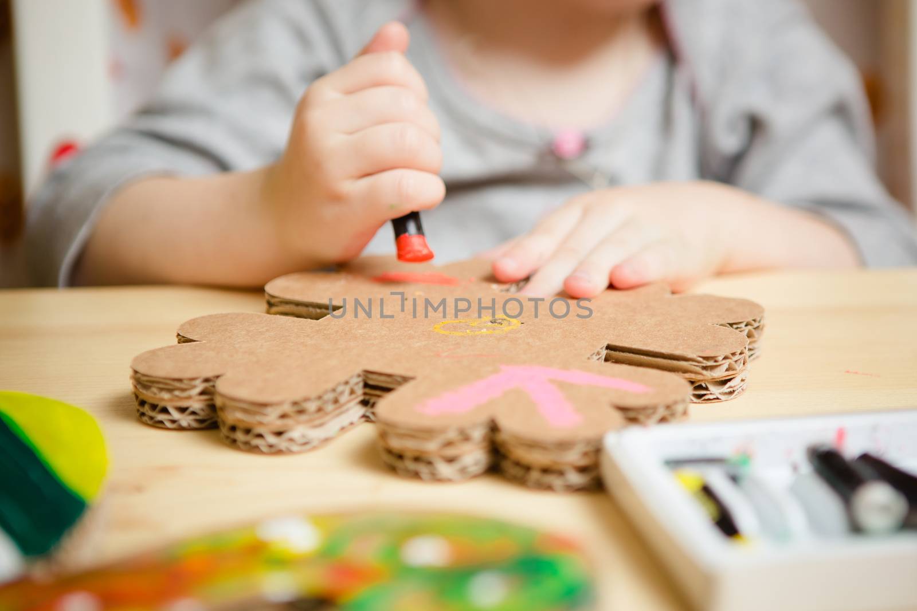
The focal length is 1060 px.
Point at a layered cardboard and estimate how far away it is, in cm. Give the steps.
Location: (447, 368)
Edge pixels: (136, 373), (745, 363)
Size in pixels = sqrt((745 - 136)**2 + (373 - 363)**2) = 609 px
Actual size ~ 23.0 cm
Distance = focal length * actual size / size in pixels = 1060 * 23.0 / 609 = 40.0 cm
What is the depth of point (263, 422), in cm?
37.1
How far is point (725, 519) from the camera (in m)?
0.319
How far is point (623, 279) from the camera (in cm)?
51.6
